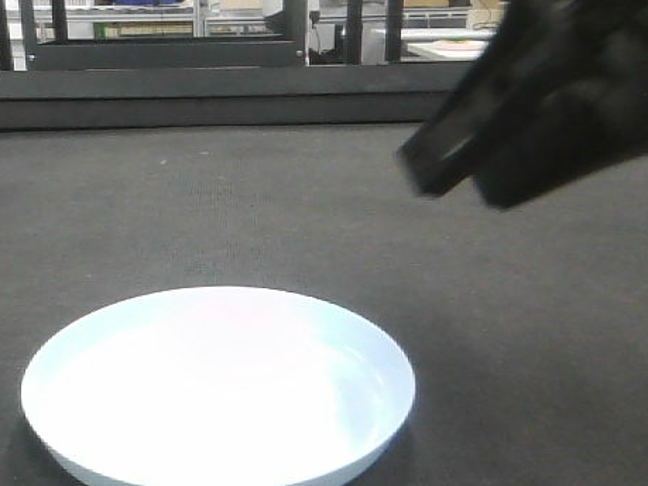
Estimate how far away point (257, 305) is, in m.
0.416
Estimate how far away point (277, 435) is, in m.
0.312
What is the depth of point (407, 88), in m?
0.981
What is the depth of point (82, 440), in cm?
31.3
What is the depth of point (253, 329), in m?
0.411
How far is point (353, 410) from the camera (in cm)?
33.1
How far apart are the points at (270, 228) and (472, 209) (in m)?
0.188
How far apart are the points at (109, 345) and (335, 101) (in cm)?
71.0
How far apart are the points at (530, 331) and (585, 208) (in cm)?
27.6
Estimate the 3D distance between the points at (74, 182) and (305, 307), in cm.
43.1
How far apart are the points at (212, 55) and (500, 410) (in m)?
1.571
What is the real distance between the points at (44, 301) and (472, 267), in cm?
30.4
